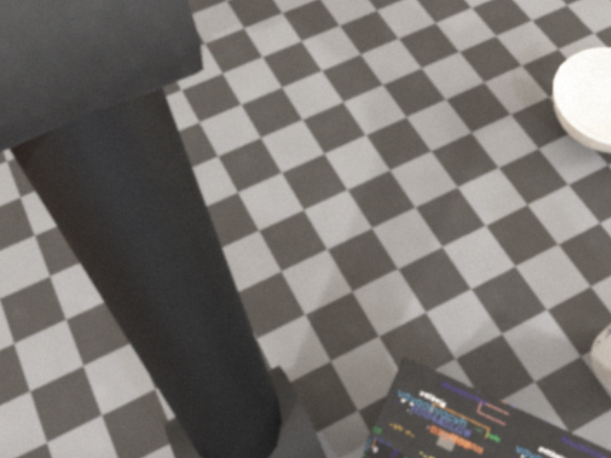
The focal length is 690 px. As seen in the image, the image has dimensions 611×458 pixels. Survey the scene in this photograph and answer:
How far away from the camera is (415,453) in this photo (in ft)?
1.359

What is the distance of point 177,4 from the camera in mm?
223

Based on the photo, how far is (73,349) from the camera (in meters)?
0.668

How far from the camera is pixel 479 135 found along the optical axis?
77.4cm

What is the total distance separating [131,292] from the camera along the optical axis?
31.5 centimetres

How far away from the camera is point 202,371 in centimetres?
37.1

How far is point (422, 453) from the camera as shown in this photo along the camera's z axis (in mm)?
414

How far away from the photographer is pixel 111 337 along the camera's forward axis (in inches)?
26.49
